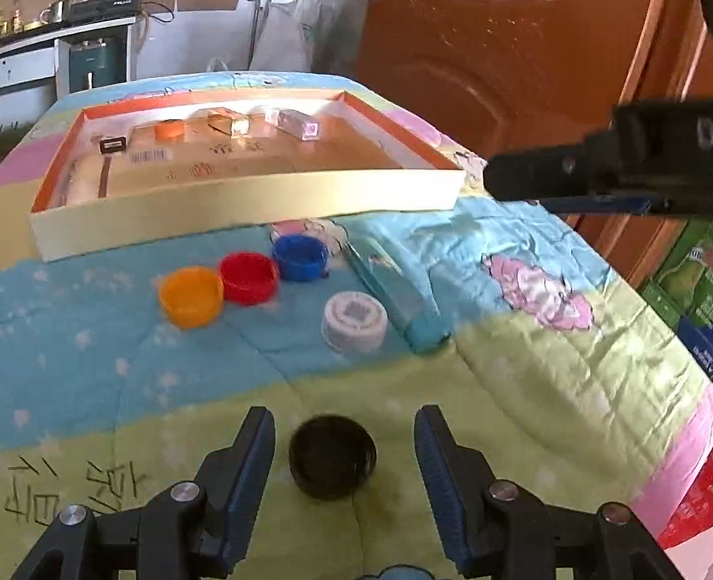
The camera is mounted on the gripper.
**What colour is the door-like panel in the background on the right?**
The panel is reddish brown.

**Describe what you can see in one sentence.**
Several small round caps and a light blue tube lie on a colourful cartoon-patterned quilt in front of a shallow box holding a few small items, with black gripper fingers at the edges of the view.

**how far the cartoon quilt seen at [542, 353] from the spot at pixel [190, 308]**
approx 0.182 m

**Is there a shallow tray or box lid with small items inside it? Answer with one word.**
Yes

